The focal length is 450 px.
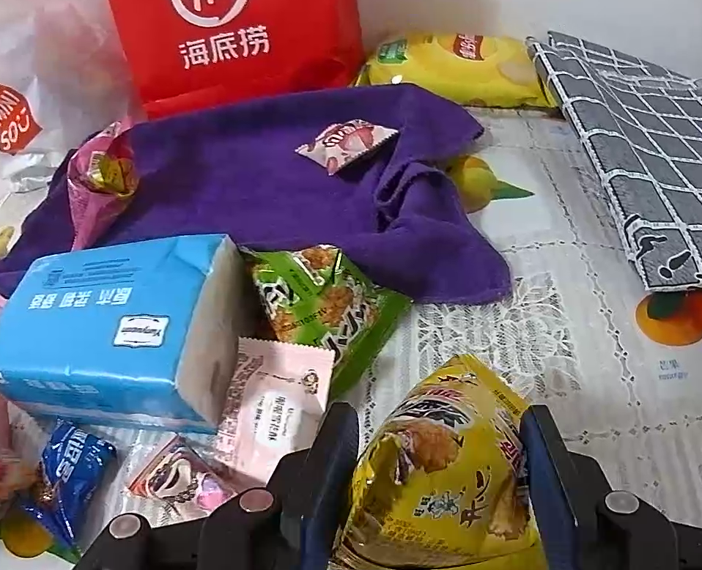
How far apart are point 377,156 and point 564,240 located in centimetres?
14.5

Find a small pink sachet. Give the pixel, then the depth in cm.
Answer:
[277,403], 18.4 cm

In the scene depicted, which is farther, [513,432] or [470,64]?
[470,64]

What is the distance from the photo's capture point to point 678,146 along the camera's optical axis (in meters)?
0.28

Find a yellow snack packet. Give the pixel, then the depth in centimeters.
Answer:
(456, 476), 8.7 centimeters

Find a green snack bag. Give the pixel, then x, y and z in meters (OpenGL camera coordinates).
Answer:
[324, 308], at (-0.011, -0.010, -0.195)

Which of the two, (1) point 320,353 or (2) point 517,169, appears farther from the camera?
(2) point 517,169

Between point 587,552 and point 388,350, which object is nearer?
point 587,552

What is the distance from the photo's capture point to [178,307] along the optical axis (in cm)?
18.3

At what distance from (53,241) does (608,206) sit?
42.9 centimetres

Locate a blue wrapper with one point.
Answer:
(67,474)

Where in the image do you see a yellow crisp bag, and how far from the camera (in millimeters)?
[459, 67], 372 millimeters

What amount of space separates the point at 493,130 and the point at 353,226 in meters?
0.16

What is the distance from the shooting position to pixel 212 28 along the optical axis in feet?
1.15

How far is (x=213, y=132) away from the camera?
398 millimetres

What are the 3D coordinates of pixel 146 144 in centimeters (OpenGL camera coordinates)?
(-21.1, 14.0, -41.0)

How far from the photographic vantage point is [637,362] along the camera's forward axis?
18.4cm

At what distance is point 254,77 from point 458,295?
290 mm

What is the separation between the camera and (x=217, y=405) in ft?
0.62

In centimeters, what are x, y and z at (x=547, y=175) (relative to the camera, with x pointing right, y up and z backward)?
(13.7, 8.0, -29.4)

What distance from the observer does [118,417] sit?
199 mm

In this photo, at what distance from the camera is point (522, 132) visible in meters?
0.34
